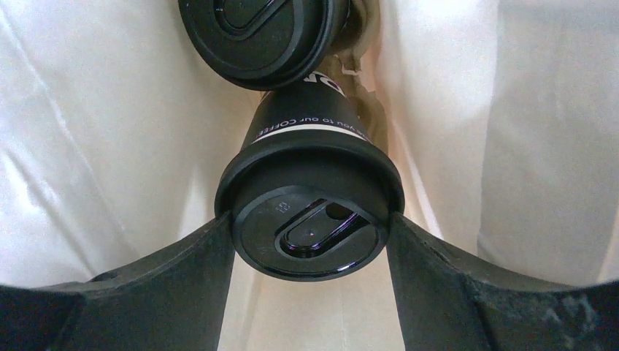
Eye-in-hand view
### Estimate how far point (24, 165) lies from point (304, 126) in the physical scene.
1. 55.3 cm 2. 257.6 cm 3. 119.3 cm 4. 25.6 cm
4

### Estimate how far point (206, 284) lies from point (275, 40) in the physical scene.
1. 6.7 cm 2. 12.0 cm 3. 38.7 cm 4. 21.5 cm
2

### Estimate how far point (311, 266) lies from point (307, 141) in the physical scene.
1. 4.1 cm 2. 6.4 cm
2

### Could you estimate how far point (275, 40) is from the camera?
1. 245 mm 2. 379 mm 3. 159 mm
3

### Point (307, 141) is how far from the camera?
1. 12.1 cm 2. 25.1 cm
1

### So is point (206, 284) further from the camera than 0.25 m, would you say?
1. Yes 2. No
2

